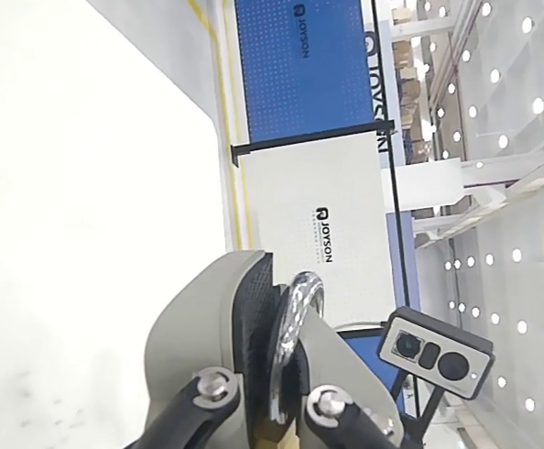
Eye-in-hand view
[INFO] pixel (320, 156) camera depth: 3.38 meters
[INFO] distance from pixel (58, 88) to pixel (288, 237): 3.09 meters
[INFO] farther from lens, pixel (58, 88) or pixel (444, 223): Pixel (444, 223)
